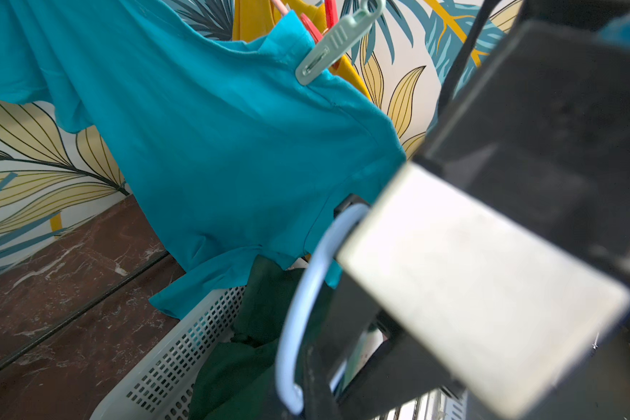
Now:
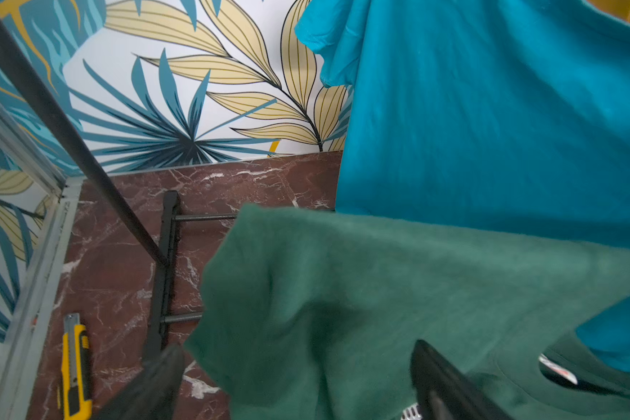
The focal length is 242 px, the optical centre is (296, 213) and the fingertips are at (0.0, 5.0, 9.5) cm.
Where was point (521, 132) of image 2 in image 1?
[233, 135]
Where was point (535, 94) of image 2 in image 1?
[220, 105]
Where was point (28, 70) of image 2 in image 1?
out of view
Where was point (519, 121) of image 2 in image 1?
[226, 127]
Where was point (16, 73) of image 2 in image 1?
out of view
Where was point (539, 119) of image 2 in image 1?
[234, 123]
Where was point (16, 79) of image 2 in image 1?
out of view
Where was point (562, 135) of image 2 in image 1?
[252, 131]
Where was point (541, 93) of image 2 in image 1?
[222, 104]
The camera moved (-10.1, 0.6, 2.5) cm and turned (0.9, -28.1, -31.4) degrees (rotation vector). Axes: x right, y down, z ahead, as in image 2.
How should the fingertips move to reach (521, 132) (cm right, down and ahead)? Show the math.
Same point in image 1: (233, 135)
Lens distortion: small
Corrected for the turn = (233, 135) rotated by (-0.9, 28.1, 31.4) degrees = (399, 147)
Disparity in x = 399 − 521 = -122 px
Pixels from centre = 399 − 296 = 103 px
Depth = (focal length × move right − pixels from centre × move ahead) ÷ disparity = (242 × (-10.1) − 103 × 2.5) ÷ (-122) = (-2444.2 − 257.5) ÷ (-122) = -2701.7 ÷ (-122) = 22.1 cm
Right of the camera ≈ 20.6 cm
Down from the camera ≈ -7.0 cm
From the fingertips = (right, down, depth) − fingertips = (20.6, -7.0, 22.1) − (0.0, 5.0, 9.5) = (20.6, -12.0, 12.6) cm
Between the fingers? no
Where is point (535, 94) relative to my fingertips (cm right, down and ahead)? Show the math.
Same point in image 1: (220, 105)
Lens distortion: small
Corrected for the turn = (220, 105) rotated by (-0.9, 28.1, 31.4) degrees = (404, 115)
Disparity in x = 404 − 535 = -131 px
Pixels from centre = 404 − 296 = 108 px
Depth = (focal length × move right − pixels from centre × move ahead) ÷ disparity = (242 × (-10.1) − 108 × 2.5) ÷ (-131) = (-2444.2 − 270) ÷ (-131) = -2714.2 ÷ (-131) = 20.7 cm
Right of the camera ≈ 20.5 cm
Down from the camera ≈ -9.6 cm
From the fingertips = (right, down, depth) − fingertips = (20.5, -9.6, 20.7) − (0.0, 5.0, 9.5) = (20.5, -14.6, 11.2) cm
Between the fingers? no
